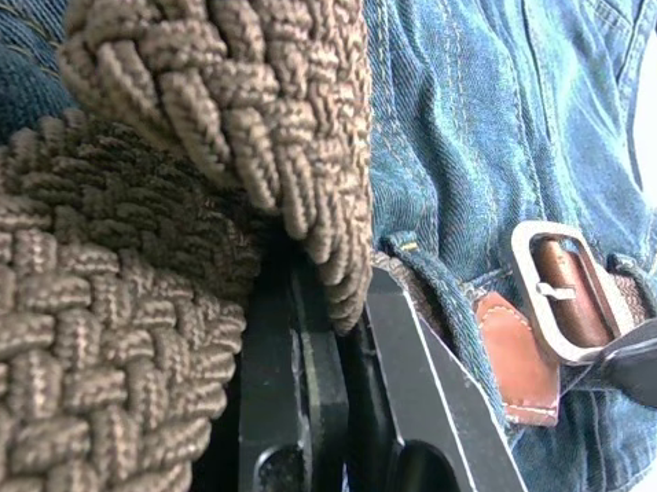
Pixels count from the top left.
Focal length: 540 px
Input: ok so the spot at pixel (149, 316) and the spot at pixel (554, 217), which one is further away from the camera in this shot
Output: the spot at pixel (554, 217)
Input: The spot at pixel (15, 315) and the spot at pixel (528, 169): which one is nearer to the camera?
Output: the spot at pixel (15, 315)
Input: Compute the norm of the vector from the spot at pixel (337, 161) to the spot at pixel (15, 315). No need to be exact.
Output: 37 millimeters
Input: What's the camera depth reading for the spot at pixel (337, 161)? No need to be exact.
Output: 62 millimeters
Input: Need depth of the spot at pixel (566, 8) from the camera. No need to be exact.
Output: 312 millimeters
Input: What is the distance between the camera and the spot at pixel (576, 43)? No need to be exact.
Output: 326 millimeters
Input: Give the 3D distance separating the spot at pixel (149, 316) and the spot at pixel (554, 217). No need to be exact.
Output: 185 millimeters
